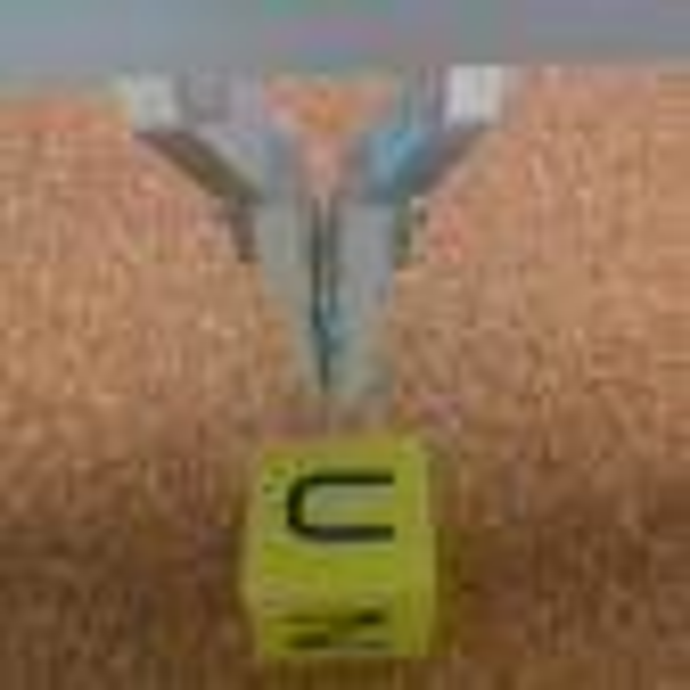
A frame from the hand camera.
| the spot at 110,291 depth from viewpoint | 9.9 in |
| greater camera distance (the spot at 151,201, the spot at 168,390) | The spot at 151,201 |
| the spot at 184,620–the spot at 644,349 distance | 5.5 in |
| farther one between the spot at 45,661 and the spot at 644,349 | The spot at 644,349 |
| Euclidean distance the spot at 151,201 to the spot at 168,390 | 3.0 in |
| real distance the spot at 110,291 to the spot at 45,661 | 4.2 in |
